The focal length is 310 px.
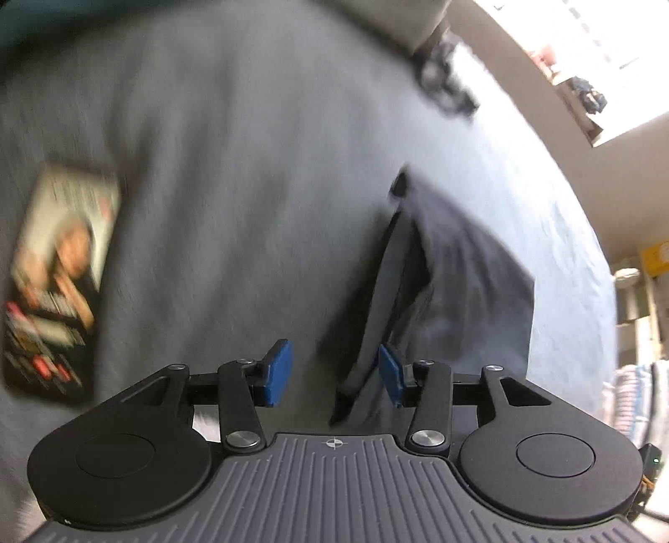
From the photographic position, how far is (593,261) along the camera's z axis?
2.325 feet

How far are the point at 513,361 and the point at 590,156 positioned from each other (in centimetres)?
164.5

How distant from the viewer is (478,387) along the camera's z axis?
91mm

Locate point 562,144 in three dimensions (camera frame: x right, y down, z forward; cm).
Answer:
(119.5, -73.1, 122.7)

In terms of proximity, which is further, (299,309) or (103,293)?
(299,309)

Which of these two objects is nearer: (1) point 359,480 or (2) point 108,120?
(1) point 359,480

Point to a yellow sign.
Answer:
(654, 259)

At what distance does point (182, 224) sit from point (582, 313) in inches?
29.63

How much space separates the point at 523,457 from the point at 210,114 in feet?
0.989

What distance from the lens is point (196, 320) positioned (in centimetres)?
19.9

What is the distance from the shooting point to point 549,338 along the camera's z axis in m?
0.426

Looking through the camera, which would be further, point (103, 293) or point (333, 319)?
point (333, 319)

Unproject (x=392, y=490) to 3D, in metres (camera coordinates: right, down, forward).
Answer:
(0.010, 0.037, 0.046)

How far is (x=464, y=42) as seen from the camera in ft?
3.542

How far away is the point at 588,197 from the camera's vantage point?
132.1 cm

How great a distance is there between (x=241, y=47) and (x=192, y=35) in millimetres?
61

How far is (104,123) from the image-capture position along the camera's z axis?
0.587 feet

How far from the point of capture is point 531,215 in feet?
1.653
